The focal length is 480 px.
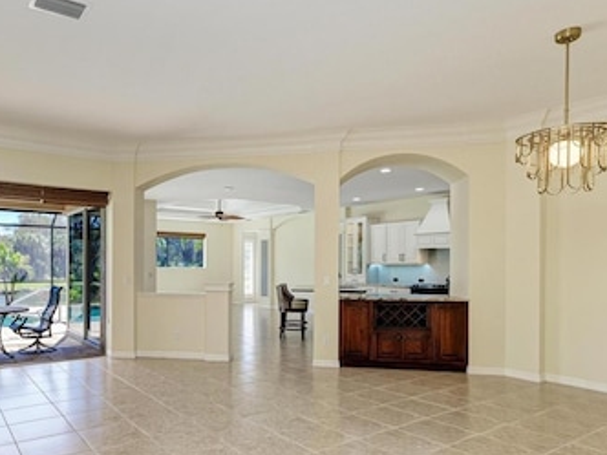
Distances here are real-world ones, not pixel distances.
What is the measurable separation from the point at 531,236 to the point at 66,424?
17.6 ft

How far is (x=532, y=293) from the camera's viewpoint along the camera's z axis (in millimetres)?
6023

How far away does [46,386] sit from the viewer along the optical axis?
4.65m

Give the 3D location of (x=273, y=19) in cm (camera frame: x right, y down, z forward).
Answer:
(-24, -139, 338)

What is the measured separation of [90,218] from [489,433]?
6130 millimetres

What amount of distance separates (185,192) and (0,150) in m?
4.19

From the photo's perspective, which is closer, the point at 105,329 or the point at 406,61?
the point at 406,61

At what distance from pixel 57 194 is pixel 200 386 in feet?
10.5

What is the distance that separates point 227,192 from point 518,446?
6989 millimetres

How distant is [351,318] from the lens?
255 inches

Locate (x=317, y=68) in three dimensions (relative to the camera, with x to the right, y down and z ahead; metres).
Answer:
(0.06, -1.33, 4.28)

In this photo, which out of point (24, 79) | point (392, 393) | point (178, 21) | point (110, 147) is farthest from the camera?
point (110, 147)

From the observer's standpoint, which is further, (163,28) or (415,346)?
(415,346)

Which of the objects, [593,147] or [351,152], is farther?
[351,152]

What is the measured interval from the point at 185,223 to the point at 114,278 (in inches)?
326

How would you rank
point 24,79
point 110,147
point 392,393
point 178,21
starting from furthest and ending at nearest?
1. point 110,147
2. point 392,393
3. point 24,79
4. point 178,21

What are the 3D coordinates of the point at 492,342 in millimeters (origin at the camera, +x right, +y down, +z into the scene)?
(2196, 1429, 6278)

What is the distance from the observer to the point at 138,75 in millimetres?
4122

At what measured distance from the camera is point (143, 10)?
3091mm

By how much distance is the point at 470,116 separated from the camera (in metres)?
5.93

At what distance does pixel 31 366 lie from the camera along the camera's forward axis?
5537 millimetres

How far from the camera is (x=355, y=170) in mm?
6542

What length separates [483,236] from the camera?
6.37 m
